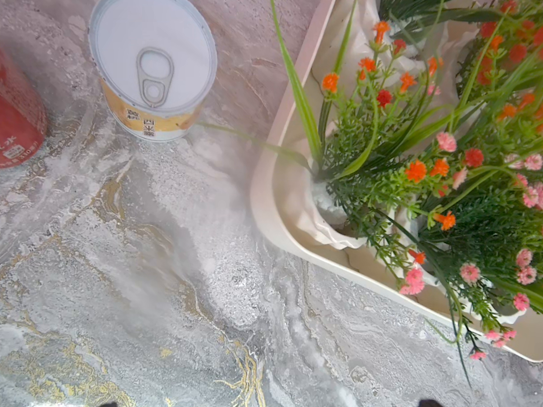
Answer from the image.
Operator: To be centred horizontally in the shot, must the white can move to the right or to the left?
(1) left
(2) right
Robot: (2)
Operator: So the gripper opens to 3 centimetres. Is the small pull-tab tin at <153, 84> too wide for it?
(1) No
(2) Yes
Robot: (1)
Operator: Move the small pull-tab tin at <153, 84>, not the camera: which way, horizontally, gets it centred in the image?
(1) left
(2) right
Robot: (2)
